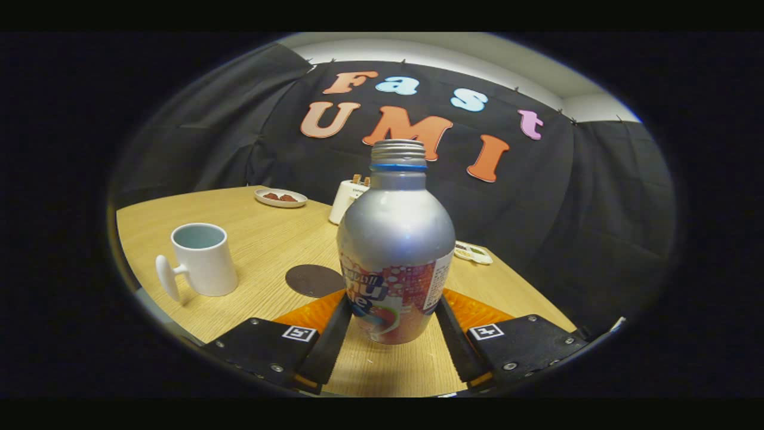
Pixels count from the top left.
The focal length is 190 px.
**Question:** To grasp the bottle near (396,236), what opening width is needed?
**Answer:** ~6.4 centimetres

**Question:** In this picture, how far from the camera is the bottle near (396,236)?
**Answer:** ~8.7 centimetres

